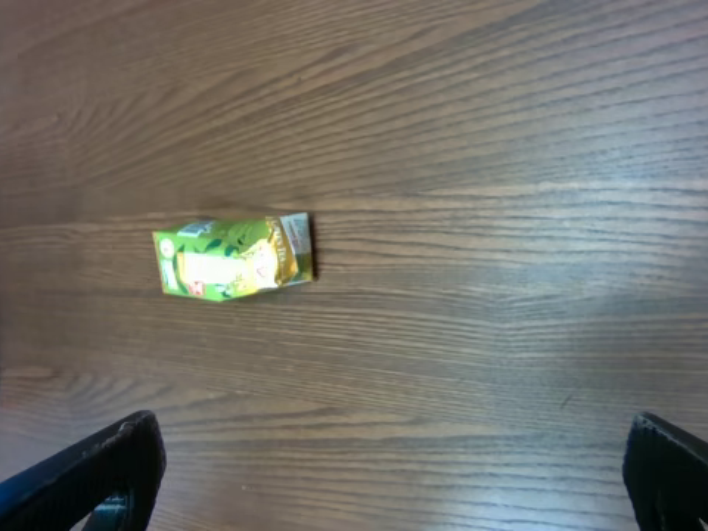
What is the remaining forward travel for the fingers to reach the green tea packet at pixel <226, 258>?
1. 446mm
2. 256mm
2.
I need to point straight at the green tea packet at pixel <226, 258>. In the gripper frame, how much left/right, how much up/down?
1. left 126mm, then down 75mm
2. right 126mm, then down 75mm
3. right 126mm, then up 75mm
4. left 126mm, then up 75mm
1.
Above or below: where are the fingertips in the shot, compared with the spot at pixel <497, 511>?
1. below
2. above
2.
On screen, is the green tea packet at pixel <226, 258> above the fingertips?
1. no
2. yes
2.
